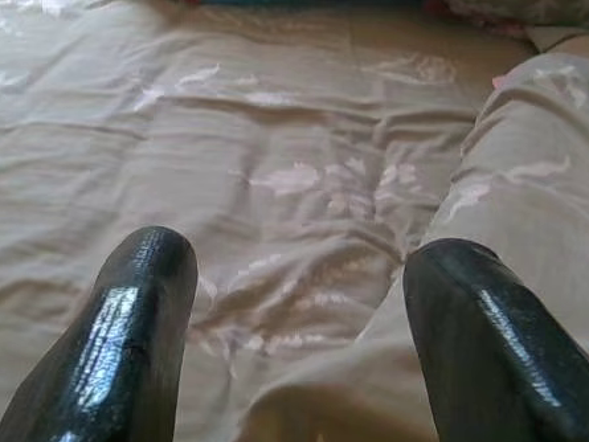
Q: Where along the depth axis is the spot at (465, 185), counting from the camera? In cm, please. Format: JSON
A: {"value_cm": 50.4}
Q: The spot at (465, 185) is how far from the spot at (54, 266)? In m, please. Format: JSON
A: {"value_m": 0.378}
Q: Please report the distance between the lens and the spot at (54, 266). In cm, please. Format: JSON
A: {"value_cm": 45.9}
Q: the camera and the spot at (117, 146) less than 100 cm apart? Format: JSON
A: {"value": true}
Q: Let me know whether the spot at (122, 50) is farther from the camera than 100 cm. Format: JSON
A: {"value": false}
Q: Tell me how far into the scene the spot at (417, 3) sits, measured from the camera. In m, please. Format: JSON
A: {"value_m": 0.925}
